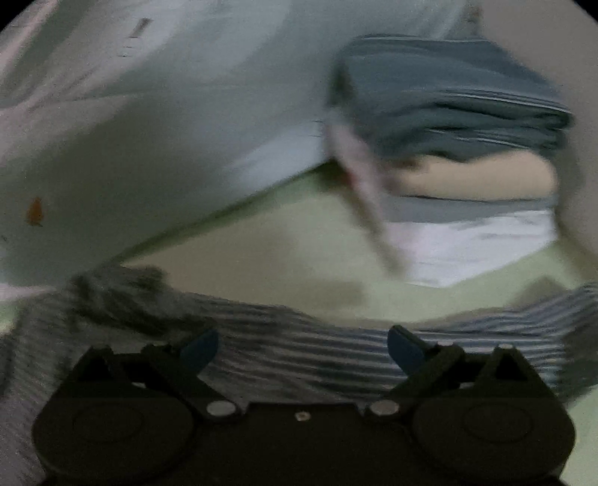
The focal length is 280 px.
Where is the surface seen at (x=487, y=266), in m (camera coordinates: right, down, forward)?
(0.219, 0.003, 0.287)

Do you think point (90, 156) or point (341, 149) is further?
point (341, 149)

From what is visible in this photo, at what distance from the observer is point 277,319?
27.0 cm

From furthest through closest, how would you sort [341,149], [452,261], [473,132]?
[341,149] > [452,261] > [473,132]

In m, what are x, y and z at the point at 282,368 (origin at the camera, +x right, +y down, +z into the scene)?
(-0.023, 0.093, 0.236)

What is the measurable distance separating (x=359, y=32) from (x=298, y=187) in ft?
0.947

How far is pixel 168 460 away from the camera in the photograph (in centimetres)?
3.7

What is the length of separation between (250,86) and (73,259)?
42.4cm

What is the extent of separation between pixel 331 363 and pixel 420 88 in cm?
27.8

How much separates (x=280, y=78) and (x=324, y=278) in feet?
0.858

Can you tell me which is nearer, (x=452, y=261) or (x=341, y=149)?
(x=452, y=261)

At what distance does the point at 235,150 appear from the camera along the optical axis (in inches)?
14.27

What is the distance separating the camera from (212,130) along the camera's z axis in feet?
1.055

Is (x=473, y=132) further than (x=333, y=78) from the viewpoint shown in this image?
No

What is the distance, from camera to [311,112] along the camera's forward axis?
14.17 inches

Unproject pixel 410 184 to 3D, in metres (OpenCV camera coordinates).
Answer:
(0.100, -0.076, 0.249)

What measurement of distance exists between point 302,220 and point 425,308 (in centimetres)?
22.5

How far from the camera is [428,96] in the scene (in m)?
0.206

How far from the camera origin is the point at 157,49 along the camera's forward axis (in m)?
0.196

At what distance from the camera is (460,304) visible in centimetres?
27.0

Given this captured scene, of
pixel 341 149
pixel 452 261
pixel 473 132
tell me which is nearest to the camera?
pixel 473 132

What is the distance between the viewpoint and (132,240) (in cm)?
41.0

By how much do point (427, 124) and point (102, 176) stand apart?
40.1cm
